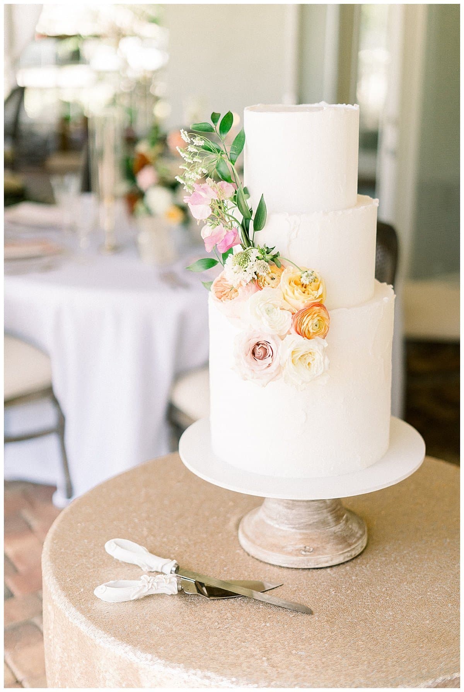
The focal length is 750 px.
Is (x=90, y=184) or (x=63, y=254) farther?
(x=90, y=184)

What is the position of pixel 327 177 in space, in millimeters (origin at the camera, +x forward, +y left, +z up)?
(1058, -135, 238)

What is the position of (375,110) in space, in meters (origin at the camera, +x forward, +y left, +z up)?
(5.80, -1.11, 1.83)

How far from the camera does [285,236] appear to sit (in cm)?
105

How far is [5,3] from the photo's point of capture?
186 inches

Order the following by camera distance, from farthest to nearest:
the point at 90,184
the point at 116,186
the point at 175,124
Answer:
the point at 175,124
the point at 90,184
the point at 116,186

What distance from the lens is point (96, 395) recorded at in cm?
246

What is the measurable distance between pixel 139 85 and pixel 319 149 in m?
6.21

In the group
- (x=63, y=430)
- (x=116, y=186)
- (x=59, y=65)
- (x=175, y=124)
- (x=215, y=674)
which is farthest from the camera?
(x=59, y=65)

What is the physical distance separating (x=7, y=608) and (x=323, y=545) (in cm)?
139

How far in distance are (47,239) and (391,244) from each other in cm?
139

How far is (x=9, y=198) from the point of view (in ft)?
12.8

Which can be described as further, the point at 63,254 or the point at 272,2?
the point at 272,2

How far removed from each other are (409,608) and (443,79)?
4675 mm

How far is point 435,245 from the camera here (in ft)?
17.6

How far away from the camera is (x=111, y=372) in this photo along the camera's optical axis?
94.7 inches

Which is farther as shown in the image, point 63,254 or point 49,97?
point 49,97

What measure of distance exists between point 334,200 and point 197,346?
4.61 feet

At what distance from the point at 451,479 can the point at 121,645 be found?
2.53 ft

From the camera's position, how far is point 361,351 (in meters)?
1.09

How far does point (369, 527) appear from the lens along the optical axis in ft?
4.32

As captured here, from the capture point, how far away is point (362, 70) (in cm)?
581

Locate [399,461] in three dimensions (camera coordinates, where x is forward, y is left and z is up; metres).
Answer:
(1.17, -0.26, -0.18)
